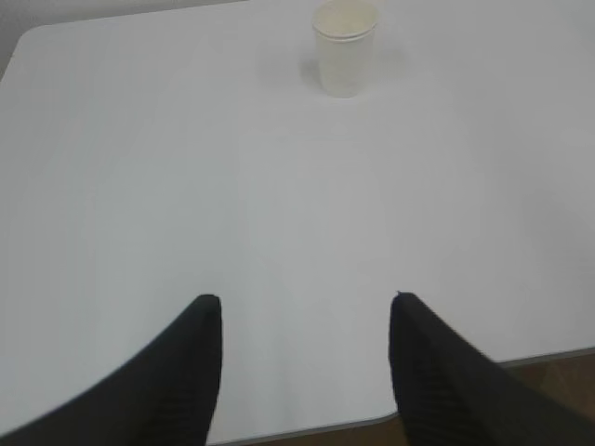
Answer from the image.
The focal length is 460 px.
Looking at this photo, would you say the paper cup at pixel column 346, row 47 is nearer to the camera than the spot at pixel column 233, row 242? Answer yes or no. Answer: No.
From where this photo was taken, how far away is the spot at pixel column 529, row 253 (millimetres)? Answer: I'd estimate 381 millimetres.
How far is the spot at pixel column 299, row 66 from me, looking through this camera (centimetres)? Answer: Close to 55.9 centimetres.
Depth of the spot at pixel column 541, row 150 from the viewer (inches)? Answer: Looks like 17.8 inches.
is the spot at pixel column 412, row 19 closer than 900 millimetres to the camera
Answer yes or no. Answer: Yes.
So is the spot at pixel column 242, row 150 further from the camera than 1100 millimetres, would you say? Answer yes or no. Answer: No.
